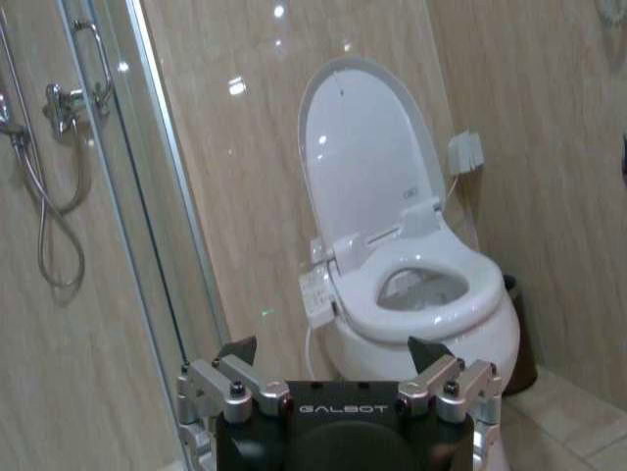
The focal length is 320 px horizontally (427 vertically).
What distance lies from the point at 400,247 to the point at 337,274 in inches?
7.63

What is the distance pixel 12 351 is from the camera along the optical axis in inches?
43.35

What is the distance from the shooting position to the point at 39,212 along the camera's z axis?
1.117 metres

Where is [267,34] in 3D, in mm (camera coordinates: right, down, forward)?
(-186, -587, 1219)

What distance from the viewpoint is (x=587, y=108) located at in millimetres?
765

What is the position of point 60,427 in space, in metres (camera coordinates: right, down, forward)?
(-0.910, 0.503, 1.117)

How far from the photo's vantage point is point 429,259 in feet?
2.866

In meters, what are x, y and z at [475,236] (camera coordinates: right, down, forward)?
(0.656, -0.006, 1.303)

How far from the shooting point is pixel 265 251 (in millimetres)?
1213

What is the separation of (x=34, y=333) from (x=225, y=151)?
824 millimetres

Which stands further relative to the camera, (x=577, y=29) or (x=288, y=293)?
(x=288, y=293)

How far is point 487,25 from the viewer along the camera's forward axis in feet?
3.296

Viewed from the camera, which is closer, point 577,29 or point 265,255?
point 577,29

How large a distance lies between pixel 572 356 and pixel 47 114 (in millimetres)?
1852

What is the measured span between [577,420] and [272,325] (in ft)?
3.168

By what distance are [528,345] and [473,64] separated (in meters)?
0.757

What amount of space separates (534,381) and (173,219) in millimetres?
1331

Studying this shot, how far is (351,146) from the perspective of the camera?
98.8 centimetres

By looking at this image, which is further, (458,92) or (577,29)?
(458,92)

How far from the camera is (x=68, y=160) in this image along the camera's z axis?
44.48 inches

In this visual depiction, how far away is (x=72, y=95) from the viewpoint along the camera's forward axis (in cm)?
106.3
